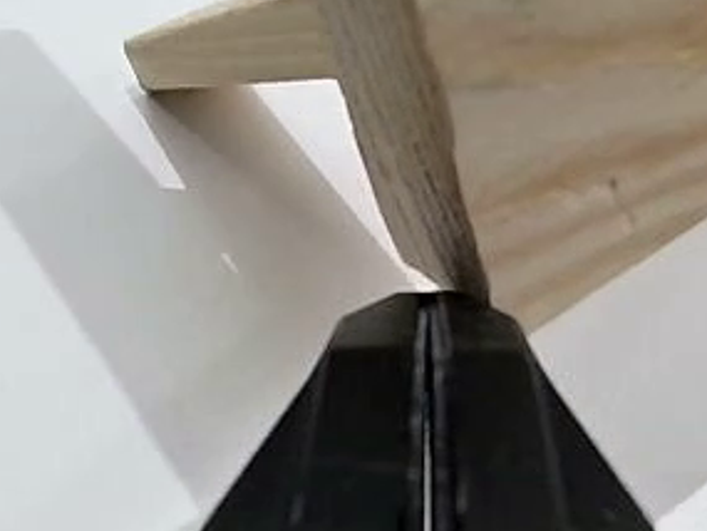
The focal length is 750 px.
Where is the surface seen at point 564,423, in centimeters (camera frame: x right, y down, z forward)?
(2.0, 1.5, 6.7)

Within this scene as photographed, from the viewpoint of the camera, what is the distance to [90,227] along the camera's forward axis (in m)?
0.26

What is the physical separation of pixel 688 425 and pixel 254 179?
0.531 ft

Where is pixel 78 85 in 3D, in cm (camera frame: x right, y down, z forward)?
(-10.6, -7.0, 30.8)

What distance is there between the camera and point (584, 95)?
0.09 metres

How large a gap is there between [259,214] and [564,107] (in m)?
0.18

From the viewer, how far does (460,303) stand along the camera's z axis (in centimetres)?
8.8

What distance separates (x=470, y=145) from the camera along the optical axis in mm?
80

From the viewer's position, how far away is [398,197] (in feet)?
0.34

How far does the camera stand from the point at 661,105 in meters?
0.09

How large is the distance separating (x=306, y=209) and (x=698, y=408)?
138mm

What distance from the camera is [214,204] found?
0.849ft

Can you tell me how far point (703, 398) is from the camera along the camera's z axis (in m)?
0.19

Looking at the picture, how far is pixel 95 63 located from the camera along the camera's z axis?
31.7 centimetres

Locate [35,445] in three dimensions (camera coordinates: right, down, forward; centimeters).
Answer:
(-8.1, 4.7, 20.2)
